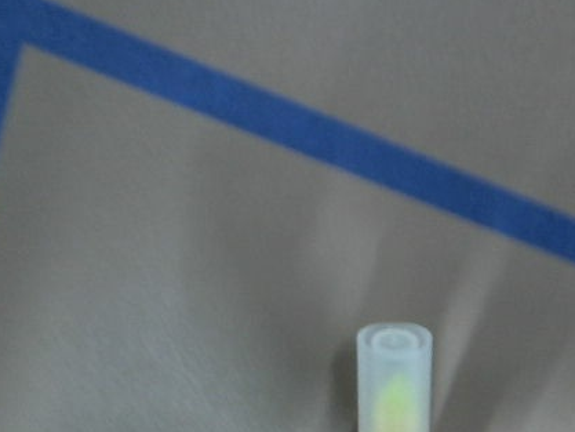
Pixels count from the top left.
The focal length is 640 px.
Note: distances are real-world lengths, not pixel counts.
Point (280, 148) and point (82, 381) are 76 mm apart.
Point (320, 313) lies at roughly 153 mm from the camera.
Point (233, 325) sits 155 mm from the camera.
Seen from the camera, point (280, 148) lies at a depth of 143 mm.
